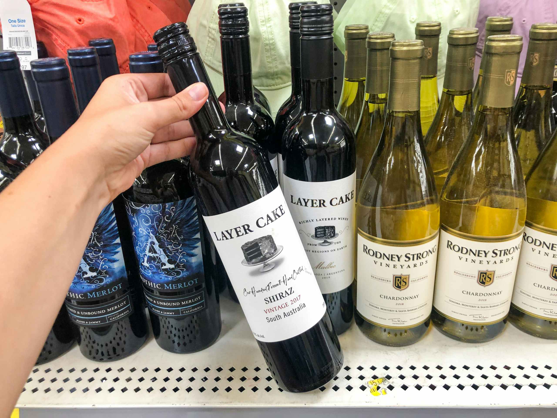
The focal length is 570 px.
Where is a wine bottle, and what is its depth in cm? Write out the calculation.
Pixel: (253, 234)
Endpoints: (170, 25), (314, 387)
Size in pixels = √((314 − 170)² + (387 − 25)²) = 390 px
True size ≈ 31.3 cm
Distance = focal length × true size / size in pixels = 570 × 31.3 / 390 = 45.7 cm
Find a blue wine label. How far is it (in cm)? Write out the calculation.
Pixel: (100, 278)
Endpoints: (94, 326), (110, 203)
Size in pixels = √((110 − 94)² + (326 − 203)²) = 124 px
True size ≈ 11.1 cm
Distance = focal length × true size / size in pixels = 570 × 11.1 / 124 = 51.0 cm
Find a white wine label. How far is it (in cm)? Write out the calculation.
Pixel: (268, 267)
Endpoints: (242, 206), (294, 335)
Size in pixels = √((294 − 242)² + (335 − 206)²) = 139 px
True size ≈ 11.3 cm
Distance = focal length × true size / size in pixels = 570 × 11.3 / 139 = 46.3 cm
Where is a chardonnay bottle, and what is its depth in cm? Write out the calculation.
Pixel: (399, 216)
Endpoints: (392, 345), (405, 42)
Size in pixels = √((405 − 392)² + (345 − 42)²) = 303 px
True size ≈ 28.2 cm
Distance = focal length × true size / size in pixels = 570 × 28.2 / 303 = 53.0 cm
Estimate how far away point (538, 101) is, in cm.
57.8
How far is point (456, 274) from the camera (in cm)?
52.8
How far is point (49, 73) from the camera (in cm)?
45.6
